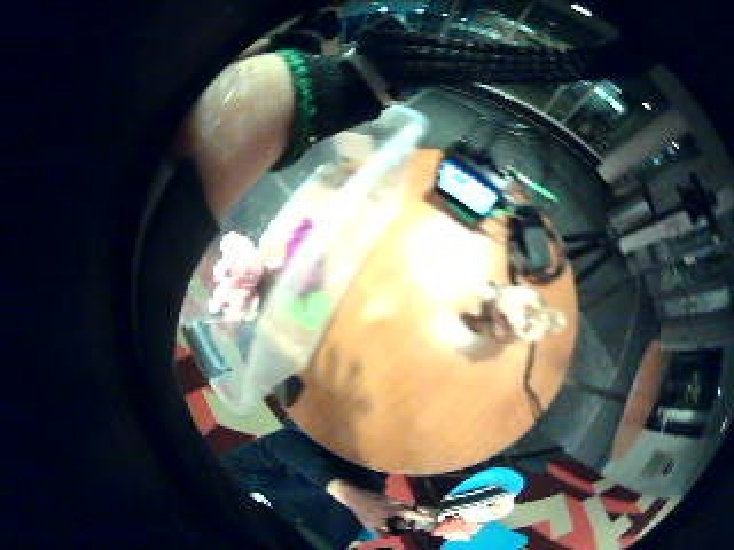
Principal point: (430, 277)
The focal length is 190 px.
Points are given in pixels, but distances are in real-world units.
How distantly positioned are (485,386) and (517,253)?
27.9cm

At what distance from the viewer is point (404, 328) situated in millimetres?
325

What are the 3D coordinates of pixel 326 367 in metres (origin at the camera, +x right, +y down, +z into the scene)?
(-0.200, 0.175, 0.299)

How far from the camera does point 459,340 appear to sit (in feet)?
1.085

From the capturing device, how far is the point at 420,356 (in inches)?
12.45

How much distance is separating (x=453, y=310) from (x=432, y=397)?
0.170 meters

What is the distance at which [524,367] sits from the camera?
33.4cm

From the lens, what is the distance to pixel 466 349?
12.92 inches

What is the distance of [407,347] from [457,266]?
0.582 feet

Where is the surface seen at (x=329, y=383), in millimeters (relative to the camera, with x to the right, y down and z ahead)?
(-196, 207, 291)

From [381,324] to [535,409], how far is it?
39.2 centimetres

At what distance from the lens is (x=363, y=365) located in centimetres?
30.2

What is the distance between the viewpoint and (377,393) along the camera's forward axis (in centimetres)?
29.3

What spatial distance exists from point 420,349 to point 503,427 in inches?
10.20

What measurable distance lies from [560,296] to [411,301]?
35.4 centimetres

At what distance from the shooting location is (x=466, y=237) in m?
0.374

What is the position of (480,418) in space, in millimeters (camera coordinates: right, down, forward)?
(100, 282, 296)

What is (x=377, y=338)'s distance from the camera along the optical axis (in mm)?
316
